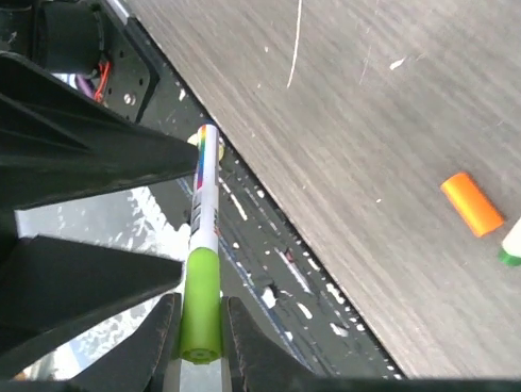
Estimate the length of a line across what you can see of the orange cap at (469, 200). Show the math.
Real size ≈ 3.1 cm
Opposite edges: (452, 176), (491, 230)
Size in the image = sqrt((491 - 452)^2 + (230 - 176)^2) = 67 px
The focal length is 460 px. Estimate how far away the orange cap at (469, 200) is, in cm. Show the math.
Distance from the camera = focal length * real size / size in the image = 460 * 3.1 / 67 = 21.3 cm
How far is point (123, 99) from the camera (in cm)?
42.6
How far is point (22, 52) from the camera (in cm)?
36.9
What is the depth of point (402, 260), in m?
0.25
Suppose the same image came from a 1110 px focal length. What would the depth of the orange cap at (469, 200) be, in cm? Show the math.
Distance from the camera = focal length * real size / size in the image = 1110 * 3.1 / 67 = 51.4 cm
